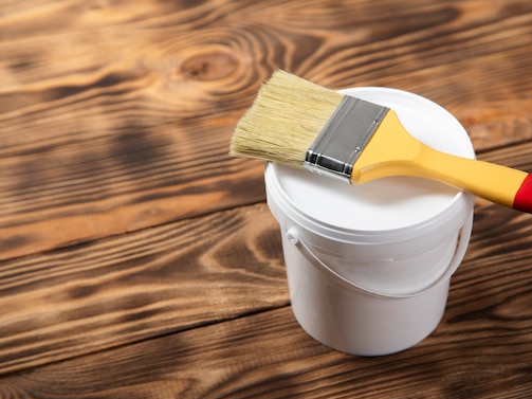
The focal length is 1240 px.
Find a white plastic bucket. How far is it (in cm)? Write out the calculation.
Location: (374, 240)
Edge pixels: (334, 348), (423, 98)
Size in pixels = √((423 − 334)² + (348 − 98)²) = 265 px
Real size ≈ 16.6 cm
Depth = focal length × real size / size in pixels = 1240 × 16.6 / 265 = 77.7 cm
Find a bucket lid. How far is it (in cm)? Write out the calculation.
Location: (380, 193)
Edge pixels: (289, 216), (469, 138)
Size in pixels = √((469 − 289)² + (216 − 138)²) = 196 px
Real size ≈ 12.2 cm
Depth = focal length × real size / size in pixels = 1240 × 12.2 / 196 = 77.2 cm
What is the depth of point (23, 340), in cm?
86.6
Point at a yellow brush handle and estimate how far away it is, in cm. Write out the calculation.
Location: (432, 165)
Edge pixels: (366, 148), (518, 186)
Size in pixels = √((518 − 366)² + (186 − 148)²) = 157 px
Real size ≈ 9.6 cm
Depth = focal length × real size / size in pixels = 1240 × 9.6 / 157 = 75.8 cm
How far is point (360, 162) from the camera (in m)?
0.751
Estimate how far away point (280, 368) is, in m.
0.849
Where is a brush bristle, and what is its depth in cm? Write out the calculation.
Location: (283, 120)
Edge pixels: (234, 155), (326, 88)
Size in pixels = √((326 − 234)² + (155 − 88)²) = 114 px
Real size ≈ 7.1 cm
Depth = focal length × real size / size in pixels = 1240 × 7.1 / 114 = 77.2 cm
